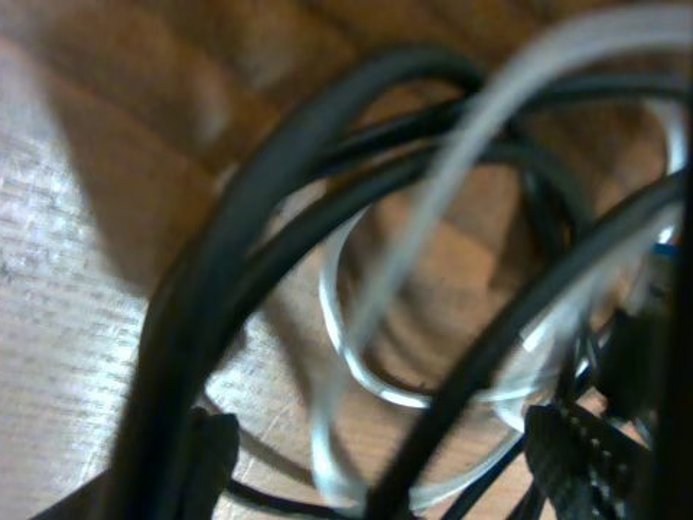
depth from camera for point [103, 337]
9.5 centimeters.

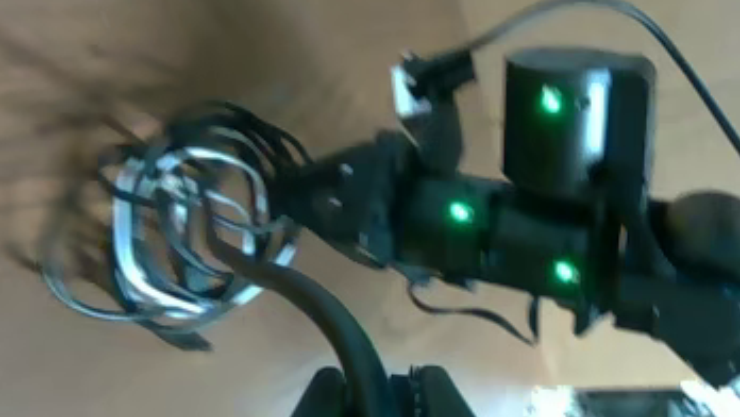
depth from camera for point [560, 132]
29.5 centimeters.

